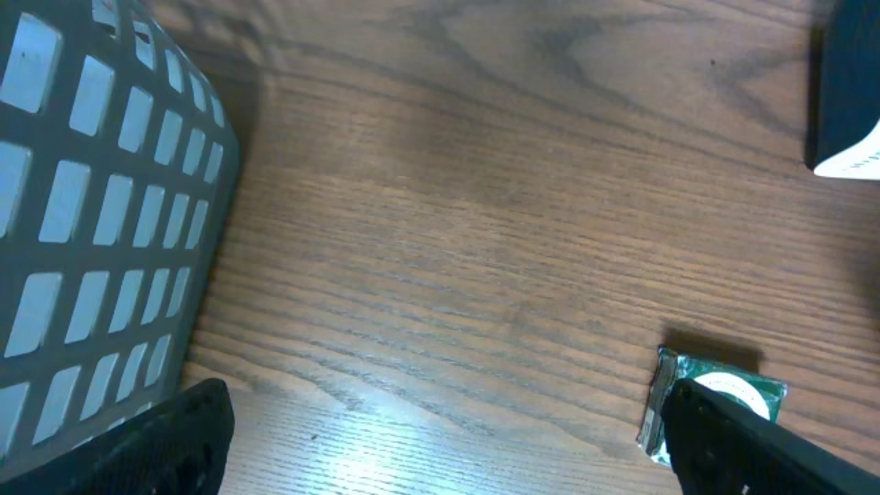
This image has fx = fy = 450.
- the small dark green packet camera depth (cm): 24.7
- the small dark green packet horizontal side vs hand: right
